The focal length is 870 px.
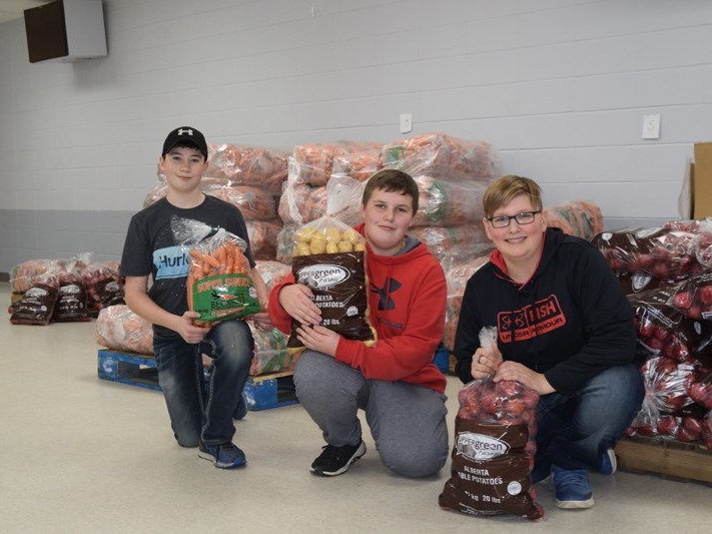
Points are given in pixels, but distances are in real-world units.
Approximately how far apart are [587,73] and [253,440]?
3.07 meters

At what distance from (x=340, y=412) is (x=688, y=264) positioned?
1.32 m

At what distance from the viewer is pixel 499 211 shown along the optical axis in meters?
2.55

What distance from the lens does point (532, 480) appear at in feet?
8.88

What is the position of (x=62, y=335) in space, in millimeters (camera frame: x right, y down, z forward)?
(-2148, 499, 6365)

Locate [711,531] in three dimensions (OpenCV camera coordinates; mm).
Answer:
(980, 729, 2379)

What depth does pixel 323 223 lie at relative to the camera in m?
2.95

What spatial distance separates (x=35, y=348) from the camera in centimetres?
574

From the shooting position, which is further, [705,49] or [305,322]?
[705,49]

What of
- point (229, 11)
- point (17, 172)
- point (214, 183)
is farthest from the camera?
point (17, 172)

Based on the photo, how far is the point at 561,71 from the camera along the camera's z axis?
17.2 feet

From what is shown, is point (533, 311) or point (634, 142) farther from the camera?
point (634, 142)

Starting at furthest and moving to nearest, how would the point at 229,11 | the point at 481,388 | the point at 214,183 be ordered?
the point at 229,11 > the point at 214,183 > the point at 481,388

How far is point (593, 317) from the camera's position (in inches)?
98.8

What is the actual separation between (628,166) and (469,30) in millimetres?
1434

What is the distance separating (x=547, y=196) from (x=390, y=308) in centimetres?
281

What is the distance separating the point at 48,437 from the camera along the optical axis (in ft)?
11.4

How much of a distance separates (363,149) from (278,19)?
2.18 meters

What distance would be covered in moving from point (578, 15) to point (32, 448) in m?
3.82

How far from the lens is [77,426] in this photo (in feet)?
12.0

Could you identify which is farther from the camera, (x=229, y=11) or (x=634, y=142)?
(x=229, y=11)

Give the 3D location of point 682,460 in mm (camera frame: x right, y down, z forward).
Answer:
(1041, 616, 2752)

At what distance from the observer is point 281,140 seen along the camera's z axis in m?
6.91
